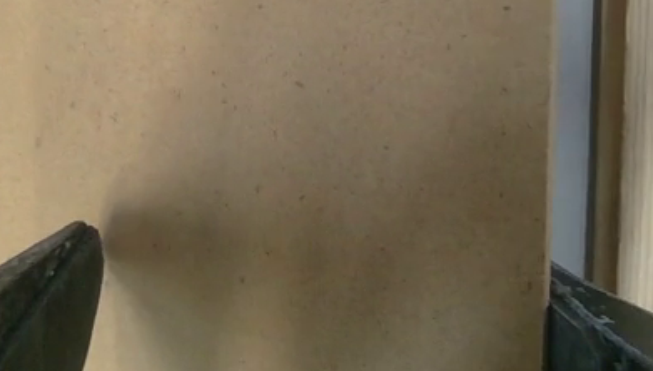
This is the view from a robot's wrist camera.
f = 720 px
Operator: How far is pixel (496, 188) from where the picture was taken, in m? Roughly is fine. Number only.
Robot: 0.11
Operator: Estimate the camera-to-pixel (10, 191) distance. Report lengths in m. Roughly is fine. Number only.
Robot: 0.17
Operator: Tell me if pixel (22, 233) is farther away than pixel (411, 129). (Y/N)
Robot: Y
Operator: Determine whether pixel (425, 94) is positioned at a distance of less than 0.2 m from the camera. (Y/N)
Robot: Y
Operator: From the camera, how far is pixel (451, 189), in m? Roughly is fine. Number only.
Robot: 0.11
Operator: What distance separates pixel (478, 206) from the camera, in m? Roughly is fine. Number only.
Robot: 0.11
